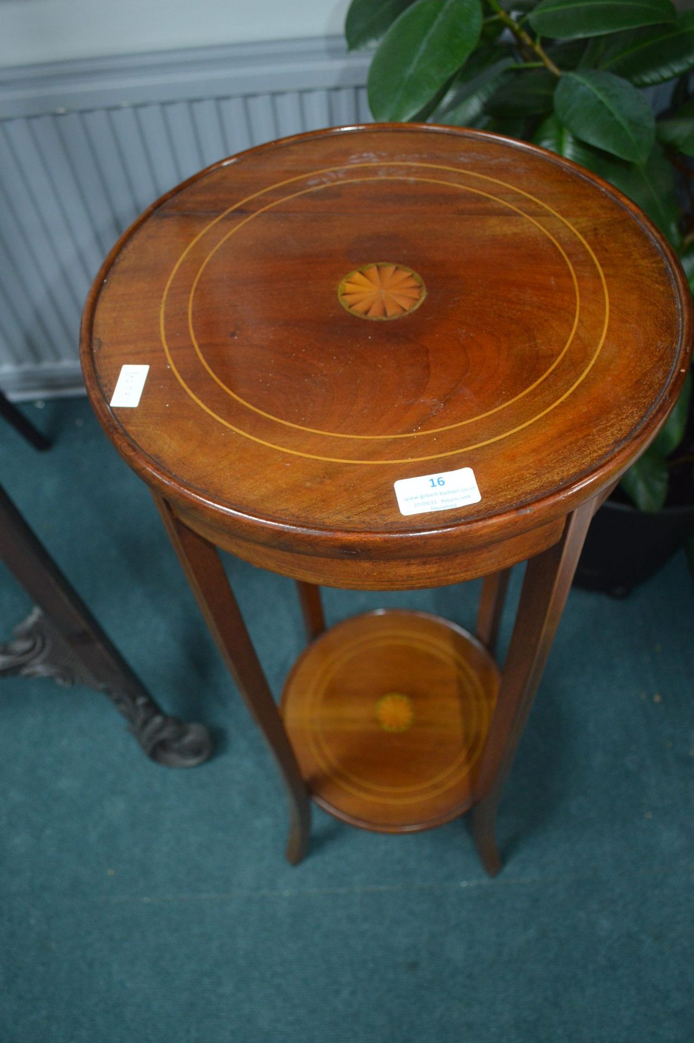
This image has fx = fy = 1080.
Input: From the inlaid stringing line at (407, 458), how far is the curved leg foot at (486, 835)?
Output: approximately 53.1 cm
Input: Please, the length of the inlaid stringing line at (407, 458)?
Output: approximately 29.2 cm
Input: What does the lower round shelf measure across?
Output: approximately 23.6 cm
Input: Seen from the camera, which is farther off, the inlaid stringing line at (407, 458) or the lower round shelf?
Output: the lower round shelf
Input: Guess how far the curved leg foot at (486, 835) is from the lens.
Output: approximately 108.5 cm
